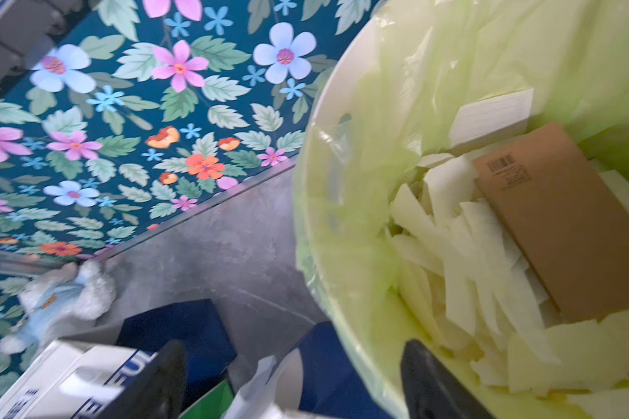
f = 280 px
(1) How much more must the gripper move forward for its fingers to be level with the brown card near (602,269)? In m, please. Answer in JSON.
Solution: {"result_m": 0.099}
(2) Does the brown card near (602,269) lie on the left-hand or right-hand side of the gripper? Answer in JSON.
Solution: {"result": "right"}
